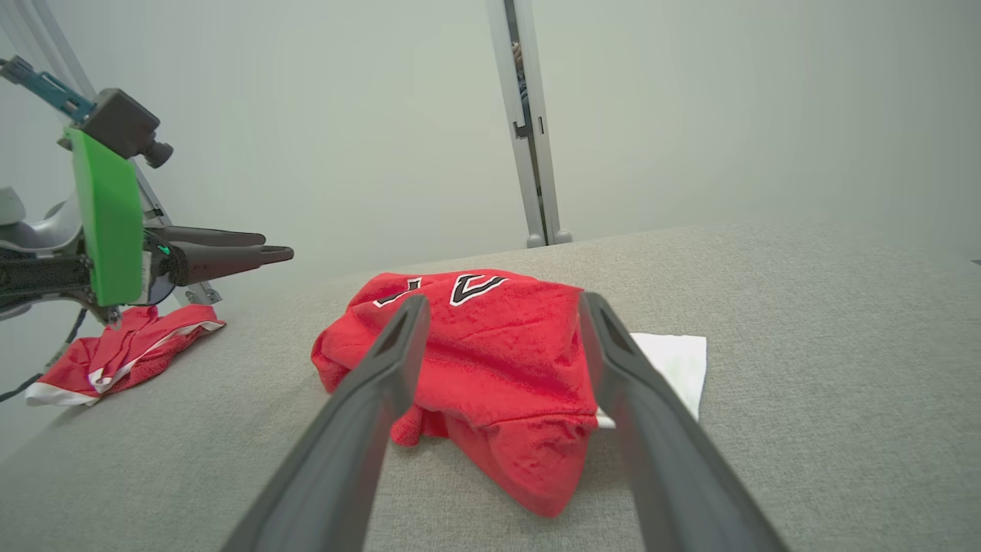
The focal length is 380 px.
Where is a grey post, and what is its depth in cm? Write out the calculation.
Pixel: (529, 153)
Edges: (508, 124), (546, 118)
Span in the image = √((546 − 508)² + (124 − 118)²) = 38 px
True span ≈ 8.4 cm
Depth = focal length × true span ÷ span in the image = 380 × 8.4 ÷ 38 = 84.0 cm
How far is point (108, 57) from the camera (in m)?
0.826
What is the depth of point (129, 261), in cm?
20.2
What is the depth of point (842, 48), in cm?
66.4
